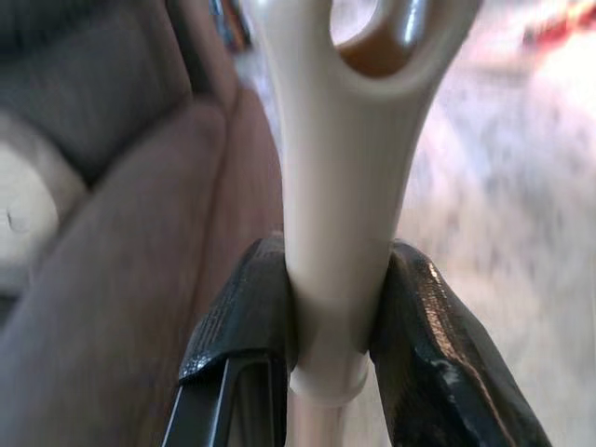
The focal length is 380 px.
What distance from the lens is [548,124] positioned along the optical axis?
40.37 inches

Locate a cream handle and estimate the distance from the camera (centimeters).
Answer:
(331,186), 6.1 centimeters

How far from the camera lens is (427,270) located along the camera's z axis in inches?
2.84

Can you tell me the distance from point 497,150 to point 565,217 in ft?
0.86

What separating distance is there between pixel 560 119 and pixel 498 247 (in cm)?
45.8

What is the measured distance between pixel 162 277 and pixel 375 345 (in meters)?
0.36

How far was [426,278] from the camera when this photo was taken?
0.227 feet

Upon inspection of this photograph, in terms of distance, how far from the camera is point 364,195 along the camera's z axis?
0.204 ft

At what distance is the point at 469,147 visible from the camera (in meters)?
1.07

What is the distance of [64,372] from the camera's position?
0.32m

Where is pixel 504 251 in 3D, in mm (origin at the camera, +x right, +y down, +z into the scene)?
(455, 64, 840)

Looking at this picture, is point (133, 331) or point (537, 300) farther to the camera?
point (537, 300)

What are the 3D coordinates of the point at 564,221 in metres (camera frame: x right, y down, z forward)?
(0.591, -0.004, 0.841)

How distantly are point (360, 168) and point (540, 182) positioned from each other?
103.3cm

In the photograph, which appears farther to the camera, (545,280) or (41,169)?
(545,280)

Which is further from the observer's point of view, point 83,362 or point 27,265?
point 27,265

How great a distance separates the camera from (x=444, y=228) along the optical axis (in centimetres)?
91.8

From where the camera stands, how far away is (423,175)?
3.476 ft
